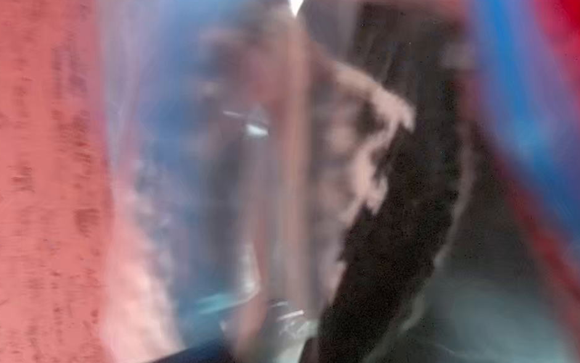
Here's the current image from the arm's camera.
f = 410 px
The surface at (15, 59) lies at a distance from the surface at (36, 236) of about 251mm.
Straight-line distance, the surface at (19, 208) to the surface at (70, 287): 137mm.
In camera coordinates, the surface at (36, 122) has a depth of 672mm.
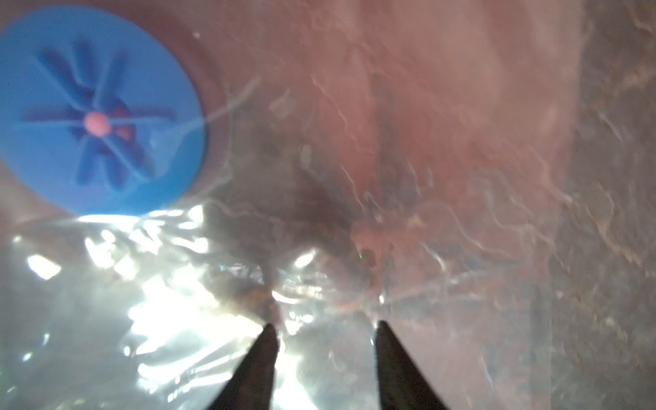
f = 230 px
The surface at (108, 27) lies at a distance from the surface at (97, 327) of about 100mm.
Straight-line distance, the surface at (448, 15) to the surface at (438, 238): 88mm.
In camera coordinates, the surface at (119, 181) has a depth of 73mm.
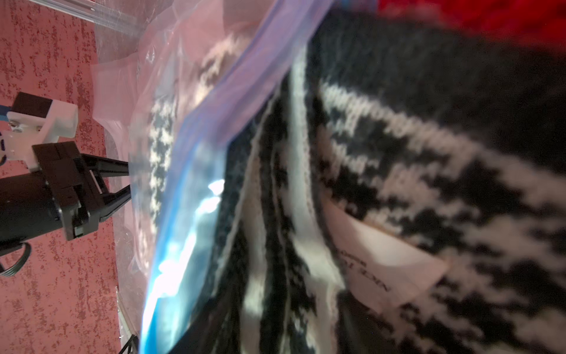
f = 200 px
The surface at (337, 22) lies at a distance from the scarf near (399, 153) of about 45mm.
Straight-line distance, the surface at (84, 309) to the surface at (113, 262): 129mm.
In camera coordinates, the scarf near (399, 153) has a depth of 66mm.
